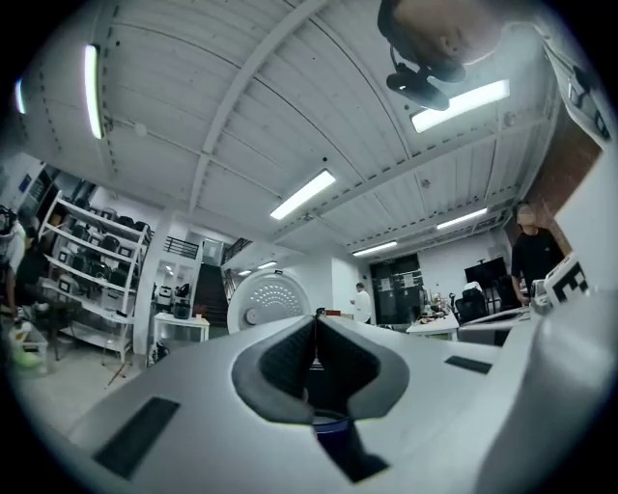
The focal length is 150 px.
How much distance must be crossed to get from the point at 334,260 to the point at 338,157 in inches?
101.60

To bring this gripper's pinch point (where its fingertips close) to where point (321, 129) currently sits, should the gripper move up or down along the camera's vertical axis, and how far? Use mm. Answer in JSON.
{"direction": "up", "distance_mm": 1351}

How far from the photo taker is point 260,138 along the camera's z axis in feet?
4.667

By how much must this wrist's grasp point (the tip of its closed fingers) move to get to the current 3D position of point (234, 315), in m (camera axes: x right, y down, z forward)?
(-0.188, 0.107, 0.180)

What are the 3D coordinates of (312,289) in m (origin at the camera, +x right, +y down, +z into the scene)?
(-0.019, 1.182, 3.796)

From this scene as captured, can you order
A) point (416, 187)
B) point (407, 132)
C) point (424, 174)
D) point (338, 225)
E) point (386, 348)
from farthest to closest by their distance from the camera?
1. point (338, 225)
2. point (416, 187)
3. point (424, 174)
4. point (407, 132)
5. point (386, 348)

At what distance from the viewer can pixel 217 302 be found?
4.455 m

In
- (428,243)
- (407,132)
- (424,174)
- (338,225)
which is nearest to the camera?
(407,132)

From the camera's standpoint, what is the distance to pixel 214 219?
106.03 inches

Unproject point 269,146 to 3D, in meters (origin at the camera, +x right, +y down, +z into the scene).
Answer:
(-0.525, -1.216, 1.530)

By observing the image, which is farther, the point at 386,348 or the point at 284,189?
the point at 284,189

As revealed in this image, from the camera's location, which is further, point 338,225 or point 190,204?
point 338,225

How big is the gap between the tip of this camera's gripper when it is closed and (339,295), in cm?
364.4

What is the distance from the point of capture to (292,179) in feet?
6.699

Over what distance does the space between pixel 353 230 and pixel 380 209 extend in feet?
2.898

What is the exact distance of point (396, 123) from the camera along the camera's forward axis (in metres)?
1.213

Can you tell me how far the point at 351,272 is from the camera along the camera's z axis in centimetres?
416.1

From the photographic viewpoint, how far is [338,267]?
3.792m

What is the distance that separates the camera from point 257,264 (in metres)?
5.245

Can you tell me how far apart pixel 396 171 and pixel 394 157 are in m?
0.187

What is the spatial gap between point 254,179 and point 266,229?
1506 millimetres

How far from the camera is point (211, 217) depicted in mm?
2651

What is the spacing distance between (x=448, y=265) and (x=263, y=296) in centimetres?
511.0

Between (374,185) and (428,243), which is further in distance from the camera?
(428,243)

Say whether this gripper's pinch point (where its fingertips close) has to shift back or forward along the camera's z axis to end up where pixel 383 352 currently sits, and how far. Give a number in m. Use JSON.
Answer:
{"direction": "back", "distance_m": 0.040}

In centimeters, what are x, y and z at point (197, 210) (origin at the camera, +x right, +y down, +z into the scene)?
(-232.4, -70.8, 243.8)

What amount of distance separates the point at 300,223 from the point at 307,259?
1564 mm
